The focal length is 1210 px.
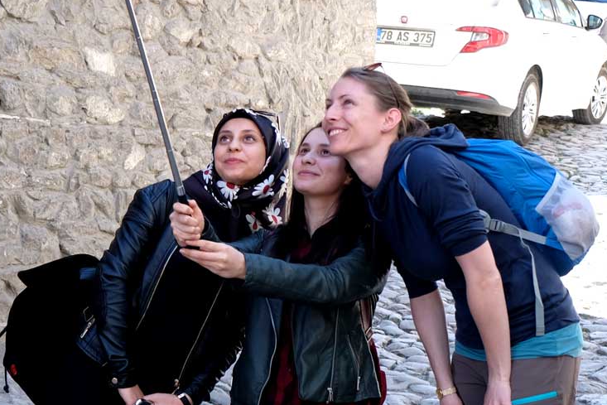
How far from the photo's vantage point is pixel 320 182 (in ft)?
10.0

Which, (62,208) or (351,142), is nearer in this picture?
(351,142)

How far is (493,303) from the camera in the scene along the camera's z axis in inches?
113

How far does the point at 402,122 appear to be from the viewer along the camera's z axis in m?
3.07

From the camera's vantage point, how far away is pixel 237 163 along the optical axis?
3.09m

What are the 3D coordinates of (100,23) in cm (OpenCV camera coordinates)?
(-117, -102, 707)

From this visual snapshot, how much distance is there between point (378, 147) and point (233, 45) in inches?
207

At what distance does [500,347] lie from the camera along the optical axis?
9.53 ft

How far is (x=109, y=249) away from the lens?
10.1 ft

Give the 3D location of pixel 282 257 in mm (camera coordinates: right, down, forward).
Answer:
(-53, 142, 3082)

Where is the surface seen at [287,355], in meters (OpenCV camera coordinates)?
(-0.04, 0.38, 3.01)

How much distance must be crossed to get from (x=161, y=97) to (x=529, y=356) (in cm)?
510

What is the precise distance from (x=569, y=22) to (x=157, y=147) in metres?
7.18

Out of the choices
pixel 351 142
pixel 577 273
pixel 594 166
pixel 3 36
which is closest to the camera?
pixel 351 142

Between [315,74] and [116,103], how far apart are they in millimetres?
2266

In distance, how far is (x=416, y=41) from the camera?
11.4 meters

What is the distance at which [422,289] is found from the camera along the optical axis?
3.10 m

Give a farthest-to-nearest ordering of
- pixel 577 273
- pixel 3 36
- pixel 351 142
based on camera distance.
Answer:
pixel 577 273
pixel 3 36
pixel 351 142

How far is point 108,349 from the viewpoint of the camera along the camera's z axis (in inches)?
122

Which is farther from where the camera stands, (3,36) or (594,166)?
(594,166)

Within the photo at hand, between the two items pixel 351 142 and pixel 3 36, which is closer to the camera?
pixel 351 142

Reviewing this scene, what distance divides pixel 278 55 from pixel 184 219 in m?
5.78

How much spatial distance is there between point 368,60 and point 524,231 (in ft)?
22.9
